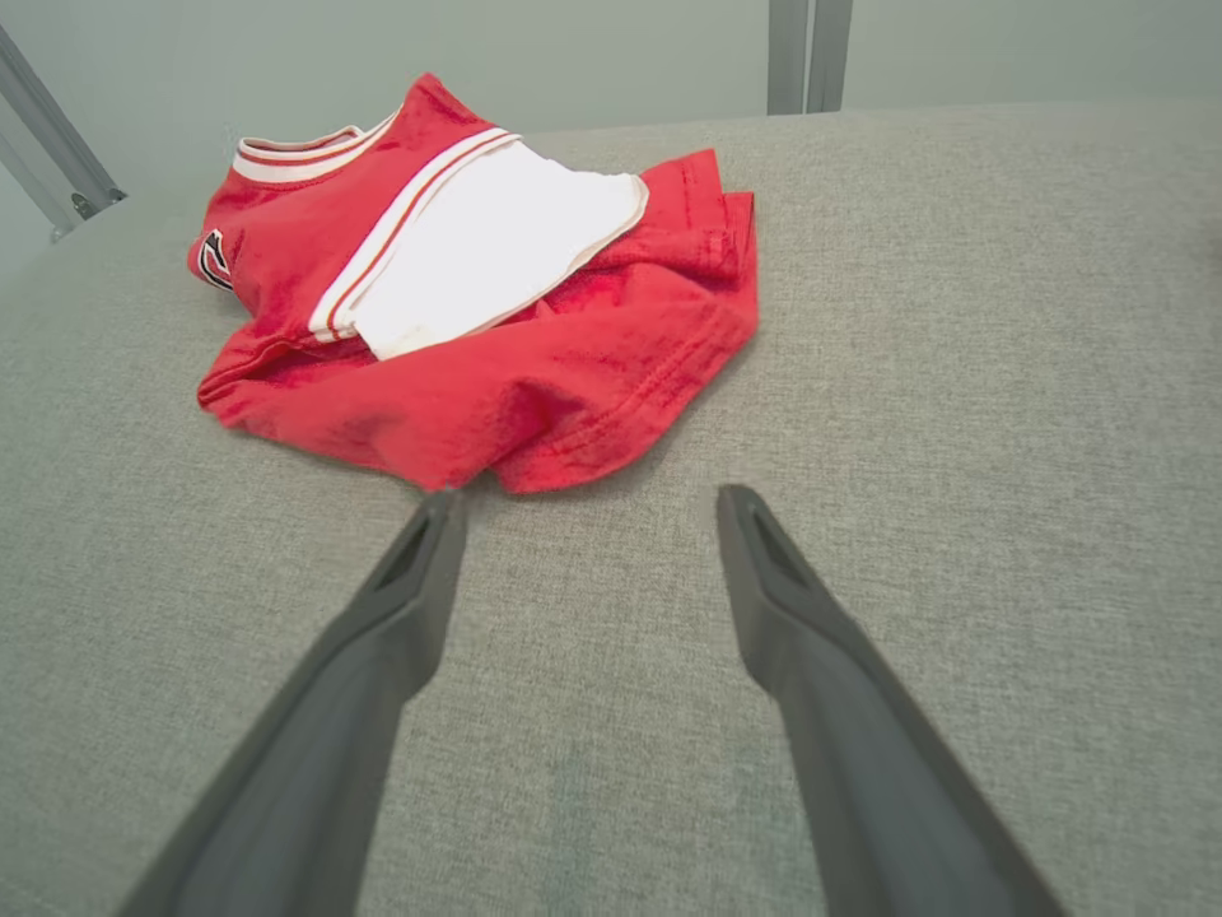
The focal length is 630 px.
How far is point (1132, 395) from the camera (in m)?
0.20
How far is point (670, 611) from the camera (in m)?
0.19
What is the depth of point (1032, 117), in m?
0.33
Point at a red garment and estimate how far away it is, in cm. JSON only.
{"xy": [542, 399], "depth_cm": 20.3}
